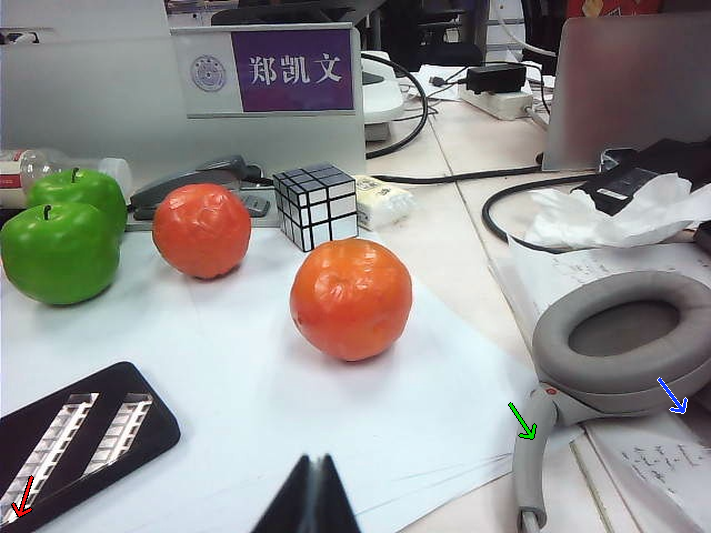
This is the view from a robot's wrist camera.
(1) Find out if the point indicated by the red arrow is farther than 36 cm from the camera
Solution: No
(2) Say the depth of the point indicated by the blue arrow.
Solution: The point indicated by the blue arrow sits about 27.4 cm away.
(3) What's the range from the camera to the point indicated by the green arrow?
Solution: It's about 24.4 cm away.
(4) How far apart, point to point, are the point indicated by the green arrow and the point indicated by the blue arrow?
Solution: My estimate is 9.7 cm.
